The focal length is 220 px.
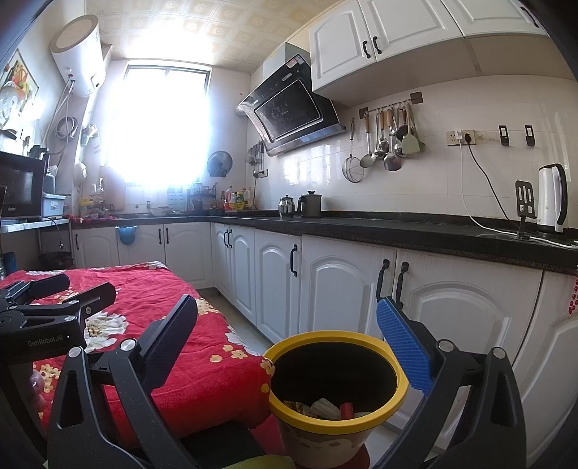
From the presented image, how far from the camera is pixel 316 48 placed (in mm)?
981

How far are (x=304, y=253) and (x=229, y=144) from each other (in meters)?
2.070

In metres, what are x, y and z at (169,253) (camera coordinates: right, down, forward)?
(-0.968, 0.132, 1.640)

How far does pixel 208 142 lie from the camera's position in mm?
2253

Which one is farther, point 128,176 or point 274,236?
point 128,176

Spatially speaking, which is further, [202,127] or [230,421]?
[202,127]

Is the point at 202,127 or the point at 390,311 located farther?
the point at 202,127

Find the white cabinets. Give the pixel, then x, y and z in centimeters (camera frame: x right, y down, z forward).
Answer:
(336, 288), at (16.2, 16.7, 70.1)

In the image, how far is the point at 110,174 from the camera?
163.7 centimetres

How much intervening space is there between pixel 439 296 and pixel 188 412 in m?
0.533

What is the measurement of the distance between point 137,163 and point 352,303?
7.729 feet

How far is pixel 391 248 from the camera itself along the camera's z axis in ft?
1.744

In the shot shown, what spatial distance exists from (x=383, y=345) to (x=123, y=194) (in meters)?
2.408

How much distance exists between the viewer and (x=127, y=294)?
1.508 feet

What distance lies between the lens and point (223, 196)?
7.526ft

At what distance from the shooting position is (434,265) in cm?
43.0

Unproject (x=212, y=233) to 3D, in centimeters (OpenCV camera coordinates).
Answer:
(-62.6, -3.5, 179.4)

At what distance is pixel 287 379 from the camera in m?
0.407
